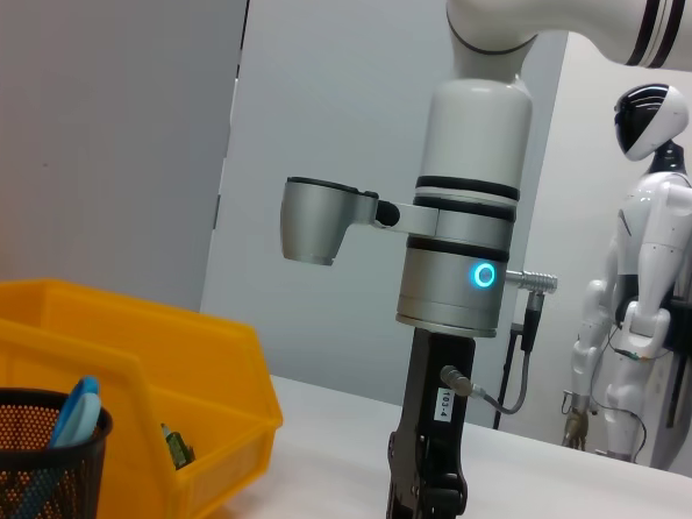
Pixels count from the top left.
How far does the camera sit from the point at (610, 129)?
Depth: 255.7 cm.
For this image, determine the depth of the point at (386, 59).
Somewhere near 87.0 cm.
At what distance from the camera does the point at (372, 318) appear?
The point at (372, 318) sits about 90.4 cm away.
